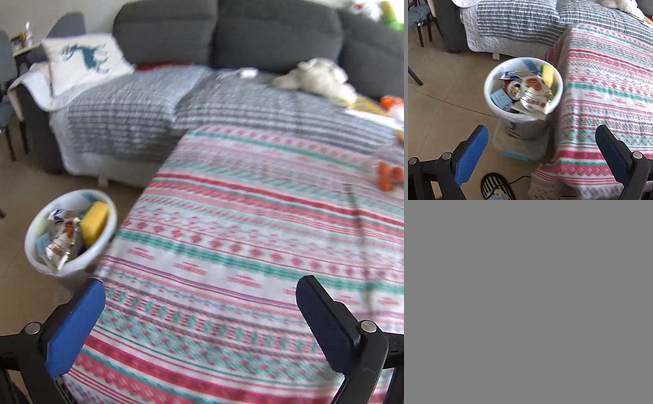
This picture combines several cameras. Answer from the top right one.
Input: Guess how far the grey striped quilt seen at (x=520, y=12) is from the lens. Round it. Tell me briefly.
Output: 54 cm, roughly.
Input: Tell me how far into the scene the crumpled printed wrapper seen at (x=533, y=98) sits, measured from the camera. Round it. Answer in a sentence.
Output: The camera is 28 cm from the crumpled printed wrapper seen at (x=533, y=98).
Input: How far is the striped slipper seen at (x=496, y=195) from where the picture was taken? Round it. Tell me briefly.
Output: About 36 cm from the camera.
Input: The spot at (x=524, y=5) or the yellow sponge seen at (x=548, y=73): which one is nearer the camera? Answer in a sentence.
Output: I'd say the yellow sponge seen at (x=548, y=73).
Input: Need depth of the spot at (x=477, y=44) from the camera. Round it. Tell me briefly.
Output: Looks like 72 cm.
